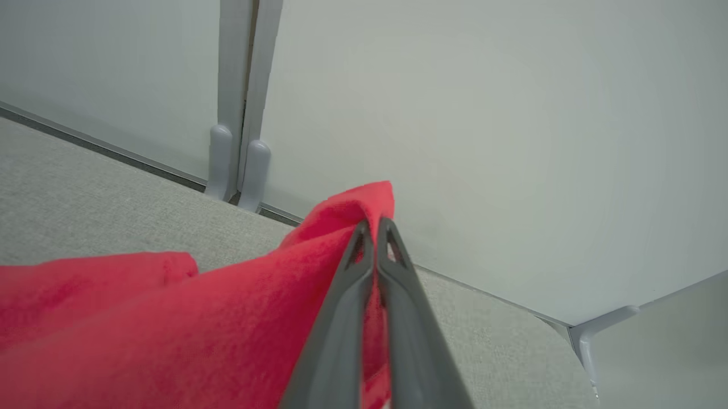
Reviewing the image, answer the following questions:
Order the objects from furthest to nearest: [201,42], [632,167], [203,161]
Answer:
[203,161], [632,167], [201,42]

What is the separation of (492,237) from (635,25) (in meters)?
0.41

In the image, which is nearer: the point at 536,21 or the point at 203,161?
the point at 536,21

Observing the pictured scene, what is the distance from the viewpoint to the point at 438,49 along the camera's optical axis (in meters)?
0.37

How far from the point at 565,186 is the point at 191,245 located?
56.4cm

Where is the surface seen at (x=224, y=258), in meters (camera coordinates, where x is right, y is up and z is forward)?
(-0.116, -0.047, 0.232)

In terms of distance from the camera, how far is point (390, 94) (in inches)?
16.29

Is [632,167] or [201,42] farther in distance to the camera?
[632,167]

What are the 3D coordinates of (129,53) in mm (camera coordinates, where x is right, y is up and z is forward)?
(-363, 231, 415)

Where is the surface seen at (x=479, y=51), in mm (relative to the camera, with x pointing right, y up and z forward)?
(151, 197, 361)

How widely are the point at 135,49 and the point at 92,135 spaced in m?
0.24

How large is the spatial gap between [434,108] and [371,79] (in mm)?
105

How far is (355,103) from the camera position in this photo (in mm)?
431

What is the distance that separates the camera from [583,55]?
348mm

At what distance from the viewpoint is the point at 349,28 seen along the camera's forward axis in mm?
361

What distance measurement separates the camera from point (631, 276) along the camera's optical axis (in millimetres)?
624

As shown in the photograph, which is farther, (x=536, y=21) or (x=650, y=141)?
(x=650, y=141)

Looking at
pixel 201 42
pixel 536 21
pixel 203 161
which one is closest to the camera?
pixel 536 21

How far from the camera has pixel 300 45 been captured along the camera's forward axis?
38.3 centimetres

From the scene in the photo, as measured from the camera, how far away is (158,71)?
0.43 metres

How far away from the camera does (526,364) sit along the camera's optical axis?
0.30 meters

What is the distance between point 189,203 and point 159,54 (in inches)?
12.25

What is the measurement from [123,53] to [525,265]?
0.87 meters
